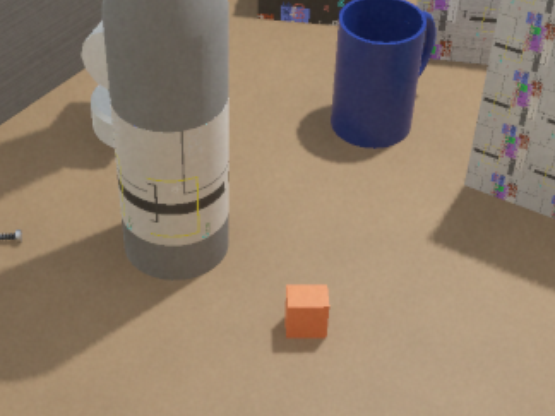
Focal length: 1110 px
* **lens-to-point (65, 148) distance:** 1017 mm
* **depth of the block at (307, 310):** 839 mm
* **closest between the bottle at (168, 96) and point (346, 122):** the bottle at (168, 96)
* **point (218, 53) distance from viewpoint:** 774 mm
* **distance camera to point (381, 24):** 1021 mm
